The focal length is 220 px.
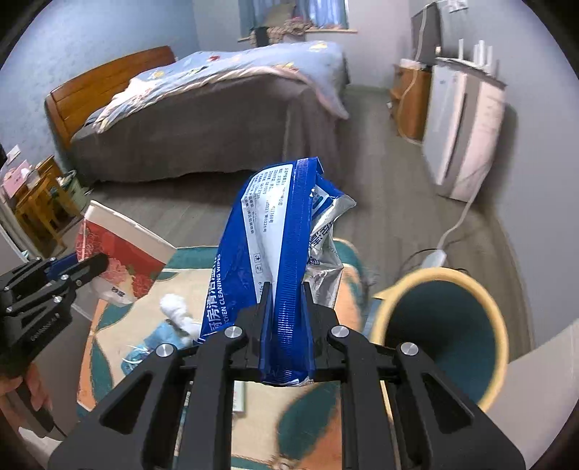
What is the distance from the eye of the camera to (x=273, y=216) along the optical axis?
0.131 metres

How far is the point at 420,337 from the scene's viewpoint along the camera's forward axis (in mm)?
378

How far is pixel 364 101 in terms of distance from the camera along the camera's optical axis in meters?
1.920

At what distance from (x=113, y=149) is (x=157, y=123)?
0.487 m

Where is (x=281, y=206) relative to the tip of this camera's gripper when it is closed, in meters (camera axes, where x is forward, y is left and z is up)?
(0.003, 0.004, 0.054)

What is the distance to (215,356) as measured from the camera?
63 mm

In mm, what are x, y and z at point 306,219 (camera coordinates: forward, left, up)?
(127, -11, 10)

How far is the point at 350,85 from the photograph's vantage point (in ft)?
8.228

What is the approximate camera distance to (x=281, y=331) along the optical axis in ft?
0.346

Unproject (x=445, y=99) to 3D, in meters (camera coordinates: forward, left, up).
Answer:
(0.604, -0.654, 0.562)

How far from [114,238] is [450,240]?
894 millimetres

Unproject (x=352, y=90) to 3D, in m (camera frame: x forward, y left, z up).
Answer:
(2.369, -0.864, 1.919)

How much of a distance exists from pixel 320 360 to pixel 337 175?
840 millimetres

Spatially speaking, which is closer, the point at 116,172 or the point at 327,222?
the point at 327,222

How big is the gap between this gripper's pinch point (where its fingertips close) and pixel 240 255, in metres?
0.041

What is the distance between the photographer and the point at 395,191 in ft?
2.799

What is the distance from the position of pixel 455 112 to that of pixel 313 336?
92.4cm

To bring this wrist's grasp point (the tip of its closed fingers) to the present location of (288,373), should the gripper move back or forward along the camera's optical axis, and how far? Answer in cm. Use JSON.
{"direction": "back", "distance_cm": 3.1}

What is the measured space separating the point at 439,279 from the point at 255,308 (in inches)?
12.63

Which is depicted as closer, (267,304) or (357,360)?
(357,360)

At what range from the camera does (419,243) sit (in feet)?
2.153

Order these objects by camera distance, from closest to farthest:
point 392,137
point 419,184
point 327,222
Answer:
point 327,222
point 419,184
point 392,137

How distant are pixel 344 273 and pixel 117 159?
1.356 m

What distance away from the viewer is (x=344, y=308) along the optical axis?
0.307 meters

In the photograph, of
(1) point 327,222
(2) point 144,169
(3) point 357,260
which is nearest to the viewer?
(1) point 327,222

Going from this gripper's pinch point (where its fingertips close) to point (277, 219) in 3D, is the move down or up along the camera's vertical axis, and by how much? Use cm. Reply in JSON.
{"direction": "up", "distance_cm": 4.6}

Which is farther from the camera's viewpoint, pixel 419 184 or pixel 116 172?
pixel 116 172
